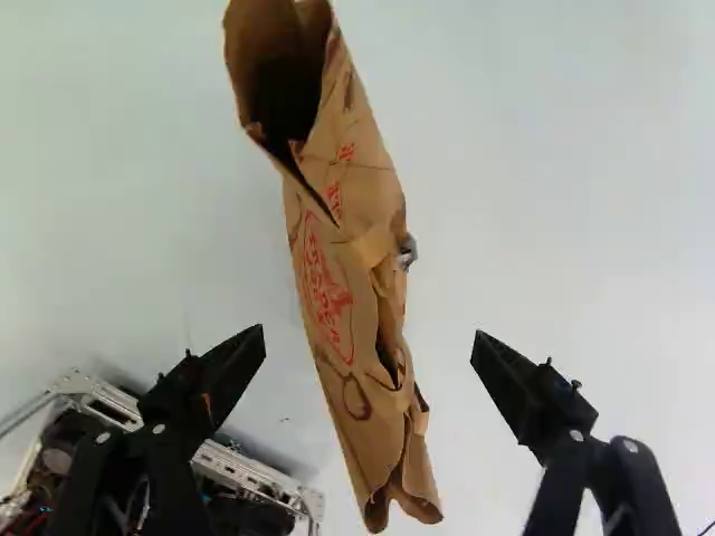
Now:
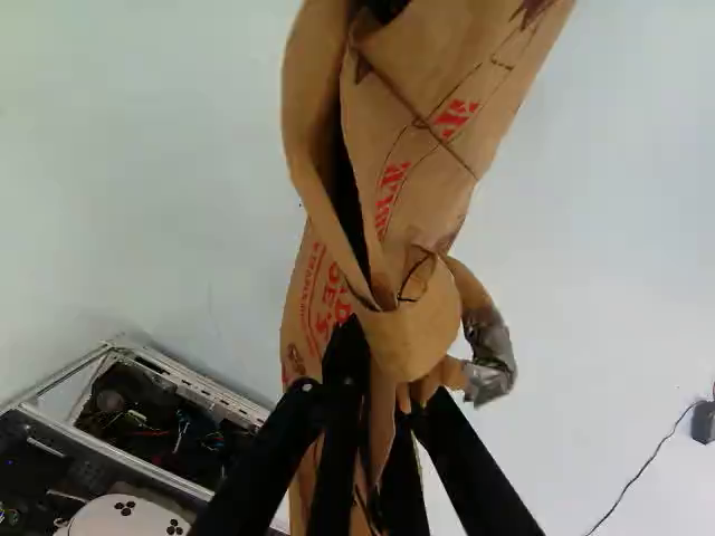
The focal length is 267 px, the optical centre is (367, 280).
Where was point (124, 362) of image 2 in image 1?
[77, 409]
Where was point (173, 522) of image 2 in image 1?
out of view
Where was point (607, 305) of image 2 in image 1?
out of view
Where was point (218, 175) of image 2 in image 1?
[187, 155]
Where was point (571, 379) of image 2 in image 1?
[656, 435]
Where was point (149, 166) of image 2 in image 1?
[93, 144]
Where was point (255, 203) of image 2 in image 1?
[240, 197]
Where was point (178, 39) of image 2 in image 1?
out of view
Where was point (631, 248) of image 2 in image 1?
out of view
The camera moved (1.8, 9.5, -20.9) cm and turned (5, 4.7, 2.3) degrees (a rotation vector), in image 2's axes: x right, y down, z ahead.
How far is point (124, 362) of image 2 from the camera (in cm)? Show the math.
Match in image 1: (77, 409)
Lens distortion: too large to triangulate
Depth ≈ 58.5 cm
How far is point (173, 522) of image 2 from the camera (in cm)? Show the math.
Match in image 1: out of view, so can't triangulate
Depth ≈ 37.0 cm
